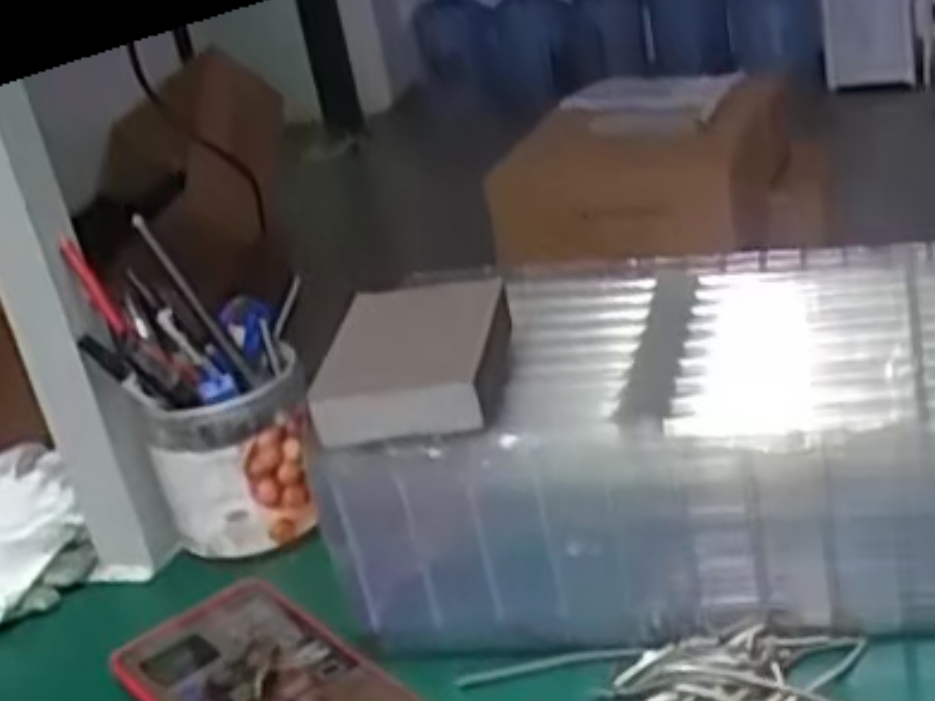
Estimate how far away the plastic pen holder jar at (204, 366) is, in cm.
67.4
